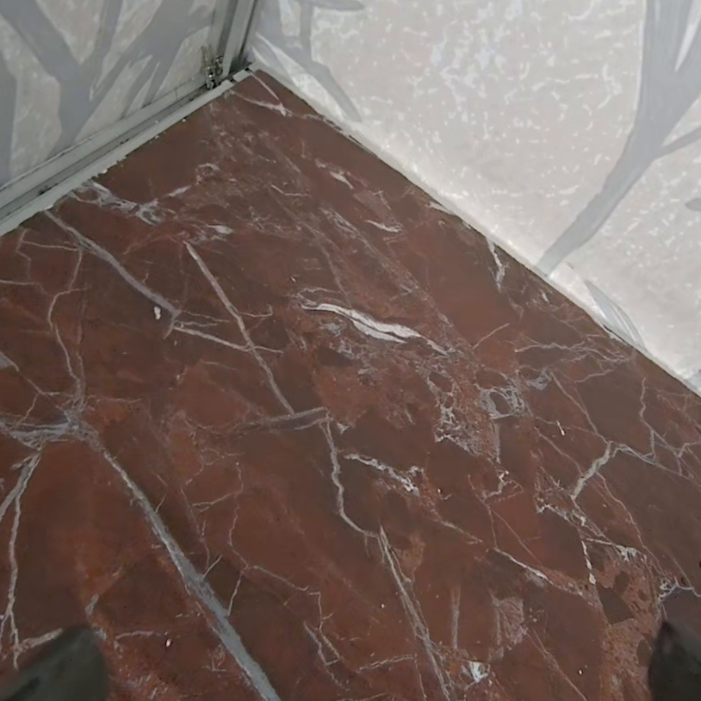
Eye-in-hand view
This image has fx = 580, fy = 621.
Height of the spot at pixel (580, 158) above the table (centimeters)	10
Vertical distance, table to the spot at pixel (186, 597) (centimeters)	0
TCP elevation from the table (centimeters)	22
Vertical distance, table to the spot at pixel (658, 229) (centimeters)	9
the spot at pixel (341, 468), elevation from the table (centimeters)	0
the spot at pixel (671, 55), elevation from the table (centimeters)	20
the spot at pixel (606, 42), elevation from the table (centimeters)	18
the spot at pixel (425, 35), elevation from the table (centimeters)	10
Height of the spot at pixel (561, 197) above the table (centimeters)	6
